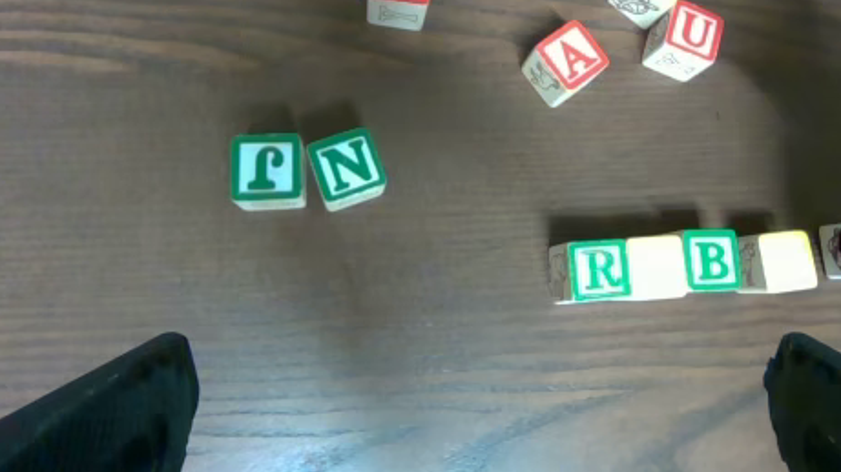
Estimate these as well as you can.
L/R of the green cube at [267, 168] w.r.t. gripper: left
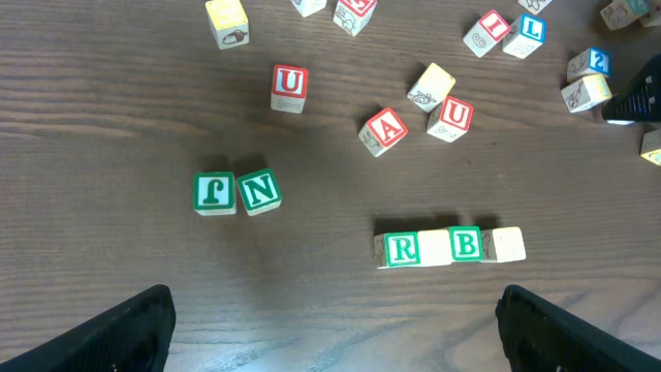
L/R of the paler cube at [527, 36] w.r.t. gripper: right
